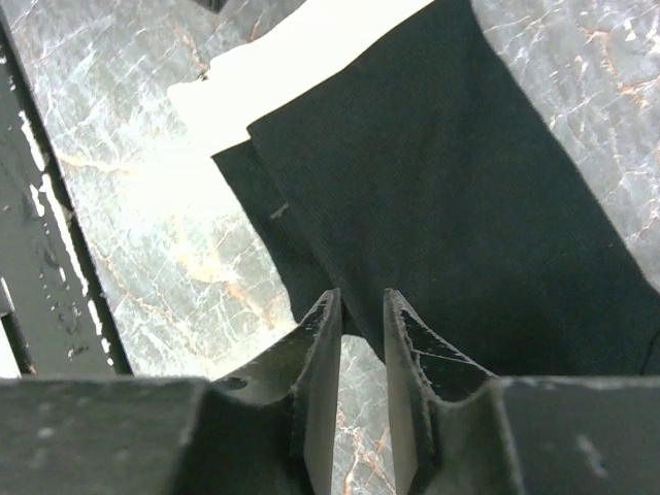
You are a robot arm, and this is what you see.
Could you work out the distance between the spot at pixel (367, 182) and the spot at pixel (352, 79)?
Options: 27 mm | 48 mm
48 mm

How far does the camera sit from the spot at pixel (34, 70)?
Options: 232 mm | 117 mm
232 mm

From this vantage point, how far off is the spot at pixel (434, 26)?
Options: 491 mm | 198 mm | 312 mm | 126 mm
198 mm

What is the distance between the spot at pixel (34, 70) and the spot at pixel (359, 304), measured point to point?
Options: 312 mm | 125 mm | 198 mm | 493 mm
198 mm

